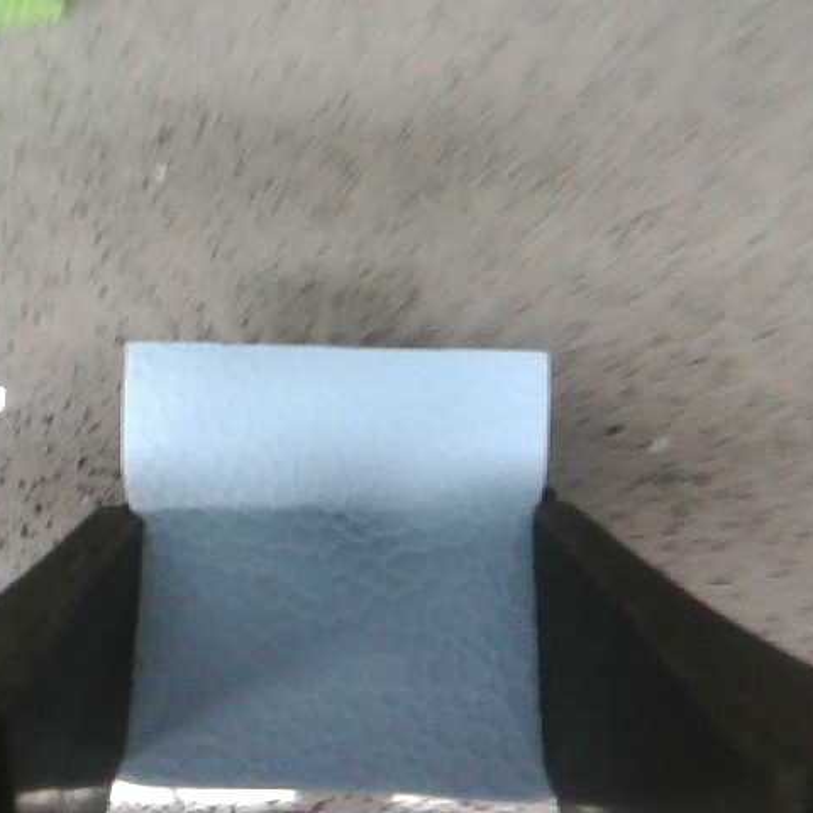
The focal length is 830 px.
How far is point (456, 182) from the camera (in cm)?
21.8
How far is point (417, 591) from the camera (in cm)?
11.0
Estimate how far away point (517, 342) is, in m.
0.213
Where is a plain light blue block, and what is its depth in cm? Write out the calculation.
Pixel: (337, 500)
Edge pixels: (146, 569), (531, 573)
Size in the image = sqrt((531 - 146)**2 + (573 - 569)**2) = 385 px
Real size ~ 5.1 cm
Distance = focal length * real size / size in the image = 830 * 5.1 / 385 = 11.0 cm
